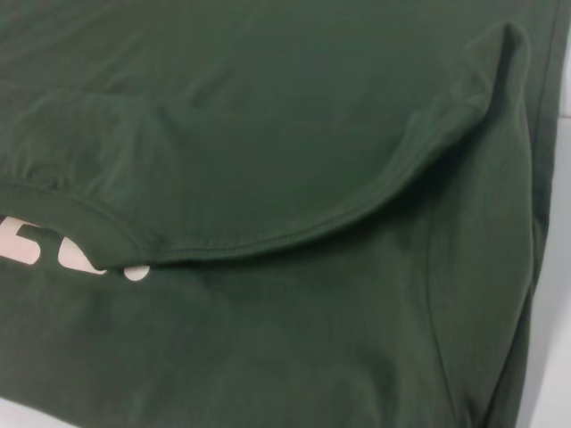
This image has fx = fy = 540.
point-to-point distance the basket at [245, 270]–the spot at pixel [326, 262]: can't see any basket
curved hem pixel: [294, 234]
